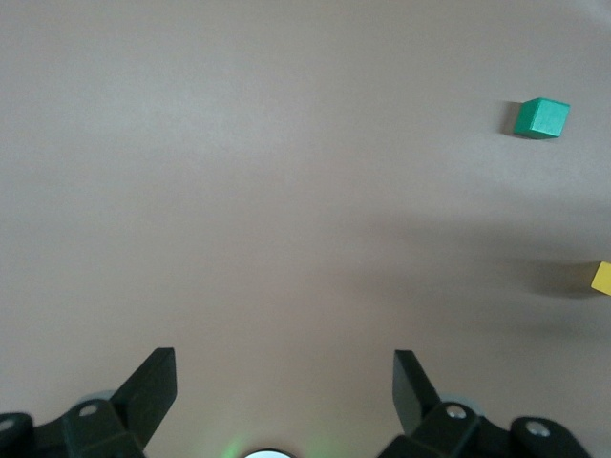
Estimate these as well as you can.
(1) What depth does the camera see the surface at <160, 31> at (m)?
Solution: Estimated at 0.587 meters.
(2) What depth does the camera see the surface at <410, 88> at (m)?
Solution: Estimated at 0.595 meters.
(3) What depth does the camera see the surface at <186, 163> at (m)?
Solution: Estimated at 0.625 meters.
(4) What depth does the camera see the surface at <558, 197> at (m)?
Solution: Estimated at 0.621 meters.
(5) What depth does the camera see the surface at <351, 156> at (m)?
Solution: Estimated at 0.617 meters.
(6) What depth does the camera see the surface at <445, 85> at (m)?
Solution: Estimated at 0.593 meters.
